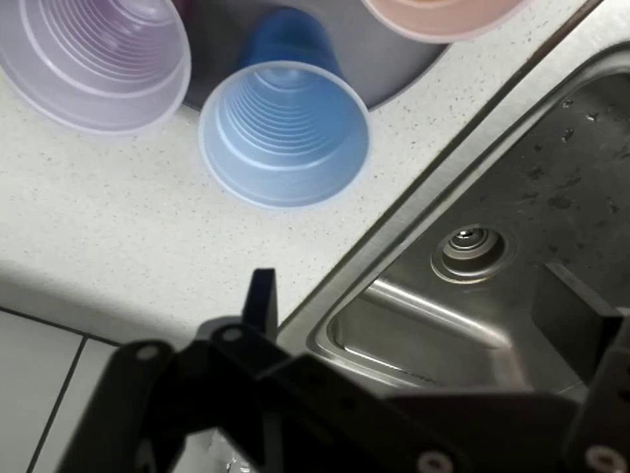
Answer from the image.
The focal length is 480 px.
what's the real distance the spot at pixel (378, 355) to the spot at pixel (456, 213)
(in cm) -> Just about 21.1 cm.
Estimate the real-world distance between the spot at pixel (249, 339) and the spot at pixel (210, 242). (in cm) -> 37.1 cm
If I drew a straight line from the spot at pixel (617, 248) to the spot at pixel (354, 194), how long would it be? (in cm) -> About 43.1 cm, straight-line.
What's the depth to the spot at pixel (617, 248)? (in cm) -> Somewhere near 64.3 cm.
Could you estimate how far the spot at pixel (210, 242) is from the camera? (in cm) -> Somewhere near 46.9 cm.
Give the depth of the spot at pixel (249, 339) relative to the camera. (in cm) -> It's about 10.9 cm away.
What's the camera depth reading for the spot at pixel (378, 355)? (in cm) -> Estimated at 63.1 cm.
